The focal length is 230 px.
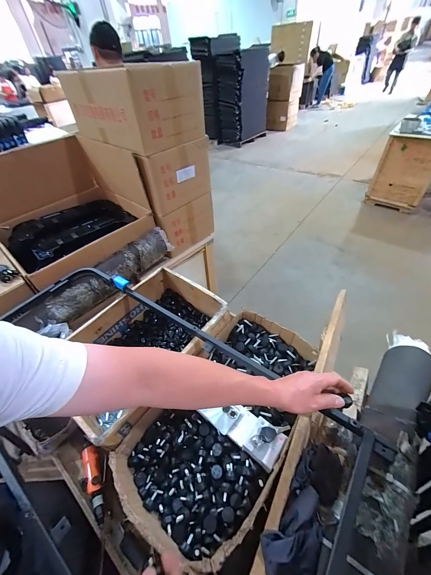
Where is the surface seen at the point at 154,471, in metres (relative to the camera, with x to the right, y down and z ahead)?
(-0.155, 0.464, 0.591)

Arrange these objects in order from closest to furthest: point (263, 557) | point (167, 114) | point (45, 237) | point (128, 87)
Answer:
1. point (263, 557)
2. point (128, 87)
3. point (167, 114)
4. point (45, 237)

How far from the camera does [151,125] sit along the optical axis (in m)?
0.883

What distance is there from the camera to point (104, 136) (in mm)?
1017

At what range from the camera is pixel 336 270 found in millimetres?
2010

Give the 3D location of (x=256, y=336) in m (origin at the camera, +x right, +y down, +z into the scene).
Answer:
(0.144, 0.171, 0.819)

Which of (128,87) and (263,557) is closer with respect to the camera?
(263,557)

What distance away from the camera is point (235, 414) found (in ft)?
2.133

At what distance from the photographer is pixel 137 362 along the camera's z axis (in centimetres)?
37.6

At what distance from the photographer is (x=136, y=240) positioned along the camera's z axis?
1085 mm

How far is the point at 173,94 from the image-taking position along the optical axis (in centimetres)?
90.4

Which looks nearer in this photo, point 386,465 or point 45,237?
point 386,465

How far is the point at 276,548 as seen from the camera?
1.308ft

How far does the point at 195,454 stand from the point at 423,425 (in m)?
0.527

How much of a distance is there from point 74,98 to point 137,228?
606mm

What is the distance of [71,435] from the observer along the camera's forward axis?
763 mm

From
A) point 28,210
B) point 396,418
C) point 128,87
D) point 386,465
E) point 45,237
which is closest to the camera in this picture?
point 386,465

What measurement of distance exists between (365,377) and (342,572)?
1.340 feet

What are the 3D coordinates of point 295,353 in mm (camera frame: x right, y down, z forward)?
(264, 217, 776)

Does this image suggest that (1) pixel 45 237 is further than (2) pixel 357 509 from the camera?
Yes

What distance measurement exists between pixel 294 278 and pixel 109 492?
1907mm

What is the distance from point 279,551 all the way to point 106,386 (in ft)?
1.338

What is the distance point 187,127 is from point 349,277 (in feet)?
5.523
